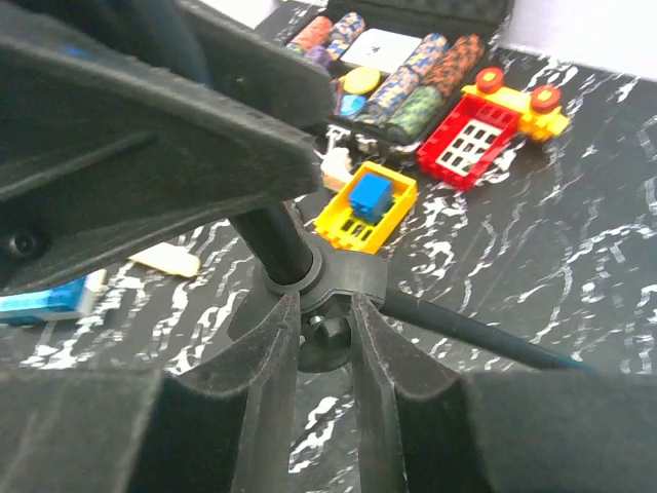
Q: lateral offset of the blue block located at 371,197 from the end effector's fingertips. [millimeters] From here, 46 mm right.
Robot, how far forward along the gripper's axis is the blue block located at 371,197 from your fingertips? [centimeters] Roughly 23.9 cm ahead of the tips.
